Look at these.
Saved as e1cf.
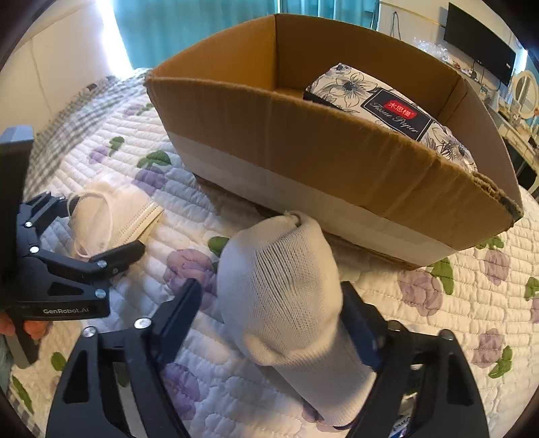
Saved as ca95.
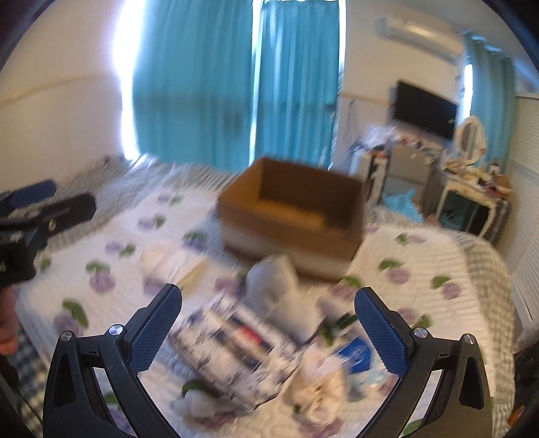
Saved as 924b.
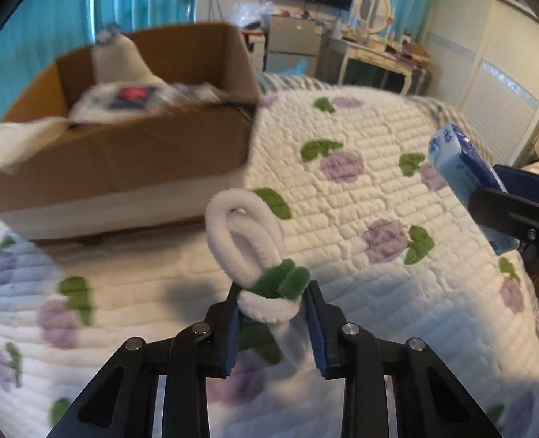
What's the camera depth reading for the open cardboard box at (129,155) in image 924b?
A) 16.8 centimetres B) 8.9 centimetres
B
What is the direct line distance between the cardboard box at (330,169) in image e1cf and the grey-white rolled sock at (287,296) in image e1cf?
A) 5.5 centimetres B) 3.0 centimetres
A
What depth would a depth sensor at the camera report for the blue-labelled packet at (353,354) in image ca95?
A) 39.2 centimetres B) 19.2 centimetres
B
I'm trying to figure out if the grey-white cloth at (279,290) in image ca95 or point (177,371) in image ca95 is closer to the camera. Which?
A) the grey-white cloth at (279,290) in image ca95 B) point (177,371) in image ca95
B
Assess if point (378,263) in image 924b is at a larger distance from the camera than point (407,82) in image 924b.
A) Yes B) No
B
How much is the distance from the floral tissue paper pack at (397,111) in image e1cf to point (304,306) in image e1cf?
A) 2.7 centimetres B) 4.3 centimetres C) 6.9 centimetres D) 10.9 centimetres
D
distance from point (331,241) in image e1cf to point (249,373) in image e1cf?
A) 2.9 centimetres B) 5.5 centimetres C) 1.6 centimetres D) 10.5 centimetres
D
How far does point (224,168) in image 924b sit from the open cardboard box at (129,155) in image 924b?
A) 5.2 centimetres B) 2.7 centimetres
A
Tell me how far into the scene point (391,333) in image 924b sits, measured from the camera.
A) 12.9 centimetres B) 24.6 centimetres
A
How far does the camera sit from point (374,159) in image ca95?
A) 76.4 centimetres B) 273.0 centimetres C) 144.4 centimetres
C
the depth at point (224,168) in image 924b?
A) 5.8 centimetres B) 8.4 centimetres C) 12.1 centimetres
C
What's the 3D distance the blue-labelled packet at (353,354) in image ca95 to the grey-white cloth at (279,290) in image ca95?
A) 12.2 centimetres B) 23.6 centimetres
A
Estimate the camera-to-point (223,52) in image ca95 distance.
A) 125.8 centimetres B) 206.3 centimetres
A
